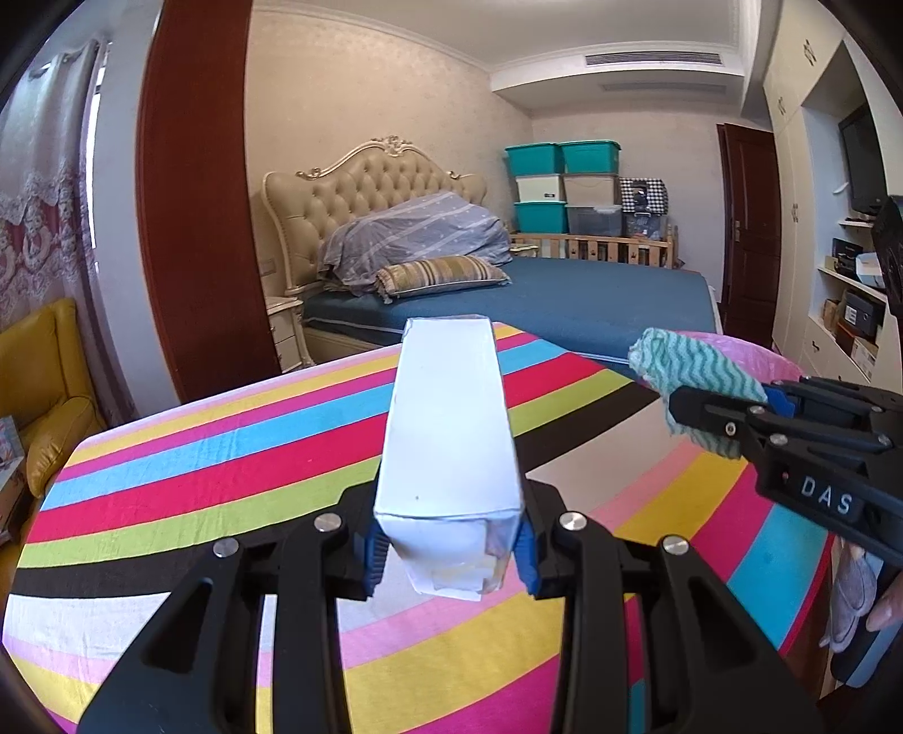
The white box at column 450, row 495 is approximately 3.5 centimeters in width.
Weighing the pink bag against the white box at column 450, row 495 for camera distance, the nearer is the white box.
